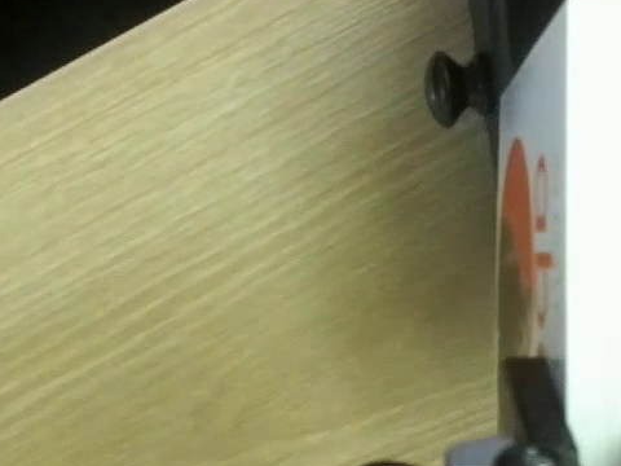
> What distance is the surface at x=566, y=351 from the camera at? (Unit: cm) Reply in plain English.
The depth is 14.7 cm.
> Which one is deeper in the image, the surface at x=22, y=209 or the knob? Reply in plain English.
The surface at x=22, y=209, it's more distant.
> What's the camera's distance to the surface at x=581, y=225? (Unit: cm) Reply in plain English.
About 14.5 cm from the camera.
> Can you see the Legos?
No.
